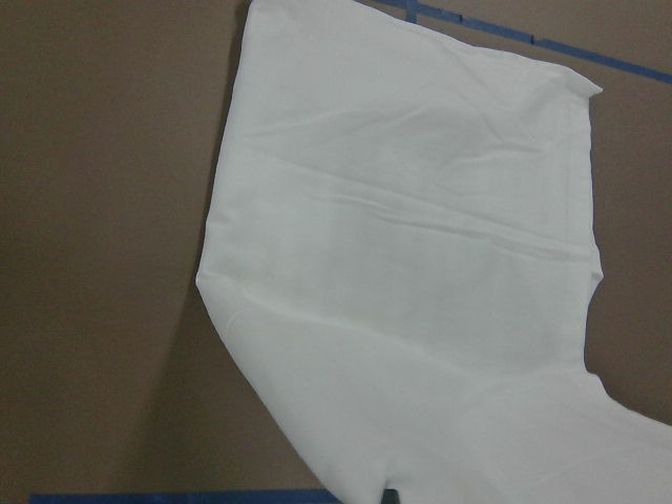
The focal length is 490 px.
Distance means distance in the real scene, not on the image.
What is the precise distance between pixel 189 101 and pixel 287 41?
92 mm

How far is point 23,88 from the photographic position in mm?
328

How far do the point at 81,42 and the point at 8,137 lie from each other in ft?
0.274

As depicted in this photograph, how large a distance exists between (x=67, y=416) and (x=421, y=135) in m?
0.333

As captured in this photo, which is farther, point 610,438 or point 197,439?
point 610,438

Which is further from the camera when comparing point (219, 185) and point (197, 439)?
point (219, 185)

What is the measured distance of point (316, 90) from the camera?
38.8 centimetres

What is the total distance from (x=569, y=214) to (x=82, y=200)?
0.404 meters

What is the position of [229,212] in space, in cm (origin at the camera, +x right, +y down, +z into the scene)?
(-7.8, -3.1, 35.7)

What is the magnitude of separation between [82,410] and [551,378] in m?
0.366

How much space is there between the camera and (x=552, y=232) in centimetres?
44.1

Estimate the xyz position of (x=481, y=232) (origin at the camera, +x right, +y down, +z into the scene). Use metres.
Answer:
(0.124, -0.019, 0.417)

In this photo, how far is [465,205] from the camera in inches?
16.37

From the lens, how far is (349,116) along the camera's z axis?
39.4 cm

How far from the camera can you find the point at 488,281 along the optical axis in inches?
16.30

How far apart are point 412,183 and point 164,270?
0.674 feet

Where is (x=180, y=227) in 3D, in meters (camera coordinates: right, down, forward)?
(-0.111, -0.020, 0.348)

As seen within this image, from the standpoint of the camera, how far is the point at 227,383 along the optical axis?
0.345m

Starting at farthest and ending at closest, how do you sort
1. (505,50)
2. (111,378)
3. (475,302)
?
(505,50)
(475,302)
(111,378)

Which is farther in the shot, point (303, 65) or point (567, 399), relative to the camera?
point (567, 399)

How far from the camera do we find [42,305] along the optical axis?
0.317 m

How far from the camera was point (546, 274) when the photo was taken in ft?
1.423

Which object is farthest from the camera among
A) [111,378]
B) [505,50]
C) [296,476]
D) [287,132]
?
[505,50]
